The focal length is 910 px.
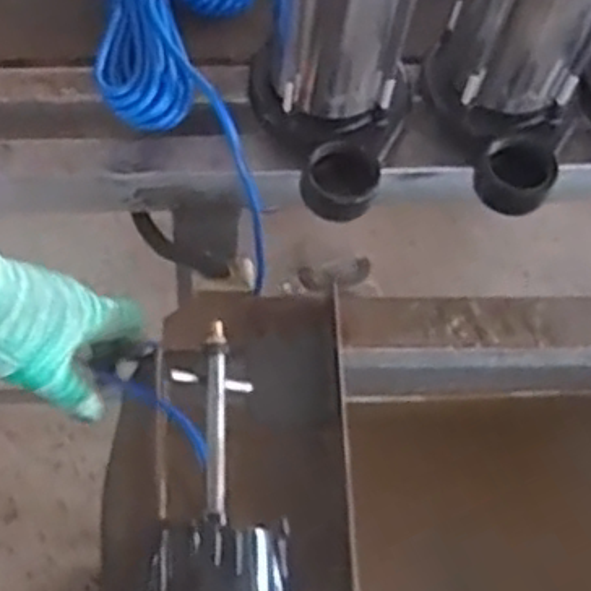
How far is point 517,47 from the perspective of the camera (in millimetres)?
645

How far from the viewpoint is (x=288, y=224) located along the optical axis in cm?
164.3

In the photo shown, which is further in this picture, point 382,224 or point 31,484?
point 382,224

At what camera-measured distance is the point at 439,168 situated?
70.2cm

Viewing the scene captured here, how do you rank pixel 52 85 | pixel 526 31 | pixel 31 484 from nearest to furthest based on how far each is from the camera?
pixel 526 31
pixel 52 85
pixel 31 484

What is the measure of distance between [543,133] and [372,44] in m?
0.144

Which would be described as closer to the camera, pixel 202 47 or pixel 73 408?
pixel 73 408

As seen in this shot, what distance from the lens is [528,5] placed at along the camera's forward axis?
0.627 metres

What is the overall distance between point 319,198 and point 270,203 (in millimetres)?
65

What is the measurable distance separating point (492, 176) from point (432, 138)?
70mm

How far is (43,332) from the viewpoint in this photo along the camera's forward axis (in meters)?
0.527

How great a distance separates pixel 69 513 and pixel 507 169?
0.919 m

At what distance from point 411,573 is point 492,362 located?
0.235 meters

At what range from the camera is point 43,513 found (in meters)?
1.324

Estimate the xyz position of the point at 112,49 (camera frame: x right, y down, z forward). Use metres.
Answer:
(-0.139, -0.187, 0.679)

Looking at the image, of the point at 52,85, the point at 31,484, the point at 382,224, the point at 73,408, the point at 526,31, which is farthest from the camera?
the point at 382,224

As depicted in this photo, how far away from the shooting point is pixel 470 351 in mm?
653

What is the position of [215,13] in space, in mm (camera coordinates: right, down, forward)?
(-66, -229, 732)

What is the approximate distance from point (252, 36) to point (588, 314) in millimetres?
345

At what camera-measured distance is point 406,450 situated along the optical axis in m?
0.807

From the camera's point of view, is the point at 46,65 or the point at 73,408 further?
the point at 46,65

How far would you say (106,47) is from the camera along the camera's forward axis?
678 millimetres

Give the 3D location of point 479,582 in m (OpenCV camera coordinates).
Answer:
(0.157, 0.246, 0.792)
